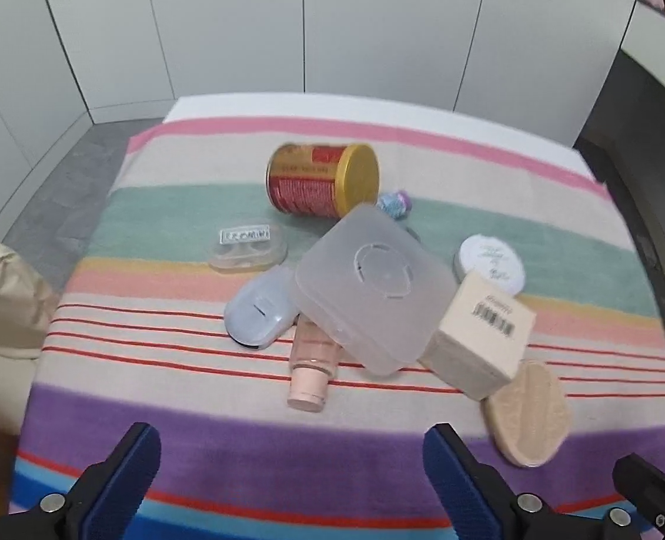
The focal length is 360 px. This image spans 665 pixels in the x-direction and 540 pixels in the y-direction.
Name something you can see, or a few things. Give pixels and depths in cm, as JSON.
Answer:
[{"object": "pink tube", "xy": [313, 365], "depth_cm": 19.0}]

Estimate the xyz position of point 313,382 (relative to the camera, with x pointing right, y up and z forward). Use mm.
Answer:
(-10, -60, 187)

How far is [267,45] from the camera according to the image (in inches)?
36.92

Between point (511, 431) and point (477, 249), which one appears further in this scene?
point (477, 249)

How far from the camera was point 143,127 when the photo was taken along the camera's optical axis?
1147 mm

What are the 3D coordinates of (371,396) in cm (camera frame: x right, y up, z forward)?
(2.4, -7.2, 19.8)

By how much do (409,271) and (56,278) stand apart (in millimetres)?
957

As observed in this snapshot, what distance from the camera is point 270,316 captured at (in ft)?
0.699

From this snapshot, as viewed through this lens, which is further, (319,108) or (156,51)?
(156,51)

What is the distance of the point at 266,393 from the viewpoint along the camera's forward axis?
0.637 ft

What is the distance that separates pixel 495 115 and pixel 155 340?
1.144 meters

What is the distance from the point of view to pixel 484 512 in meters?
0.065

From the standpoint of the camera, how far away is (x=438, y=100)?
100.2 cm

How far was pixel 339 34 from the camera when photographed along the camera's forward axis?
88.3cm

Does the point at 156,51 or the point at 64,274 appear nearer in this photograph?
the point at 64,274

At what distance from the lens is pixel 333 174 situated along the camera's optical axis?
8.39 inches

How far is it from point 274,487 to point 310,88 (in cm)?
113.4

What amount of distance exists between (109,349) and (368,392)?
6.71 inches
